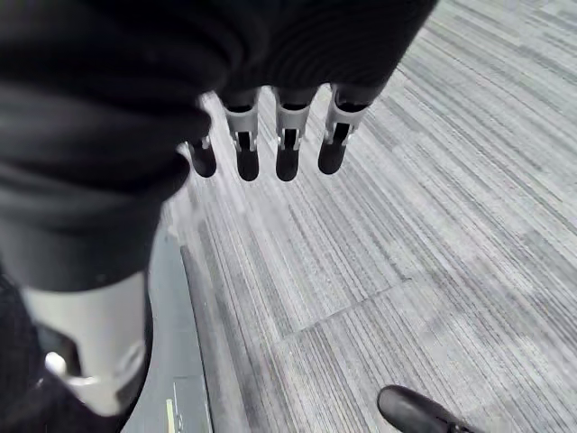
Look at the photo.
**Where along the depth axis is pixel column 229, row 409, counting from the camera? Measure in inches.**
Close to 21 in.

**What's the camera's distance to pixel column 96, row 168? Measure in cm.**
Estimated at 6 cm.

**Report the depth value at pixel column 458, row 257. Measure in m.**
Roughly 0.50 m.

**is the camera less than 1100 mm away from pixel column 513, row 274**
Yes.

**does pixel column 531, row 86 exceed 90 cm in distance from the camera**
No.

